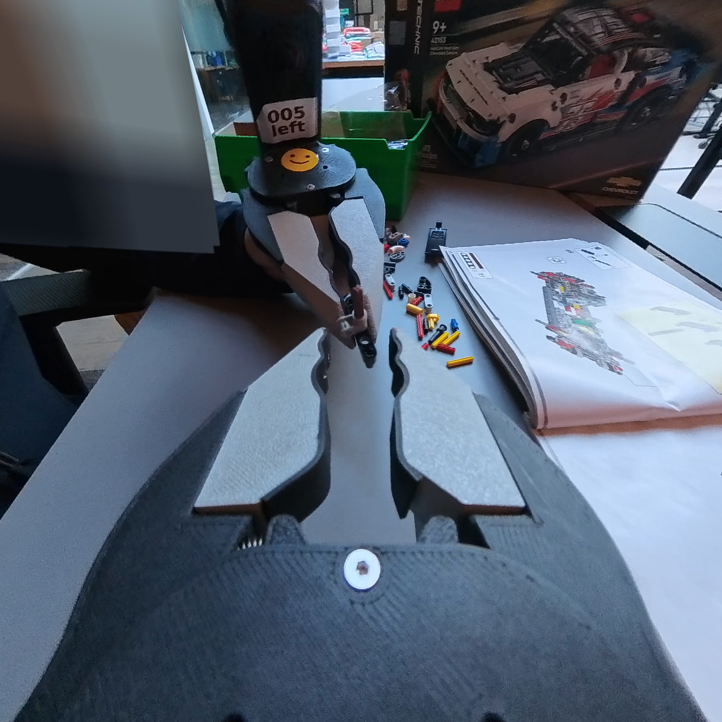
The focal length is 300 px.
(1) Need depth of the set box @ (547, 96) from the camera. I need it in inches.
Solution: 18.1
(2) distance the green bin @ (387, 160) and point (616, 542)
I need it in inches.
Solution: 17.1
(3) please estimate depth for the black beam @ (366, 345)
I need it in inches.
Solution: 6.1
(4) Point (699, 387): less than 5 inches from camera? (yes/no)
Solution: No
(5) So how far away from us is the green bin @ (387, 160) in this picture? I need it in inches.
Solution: 15.4
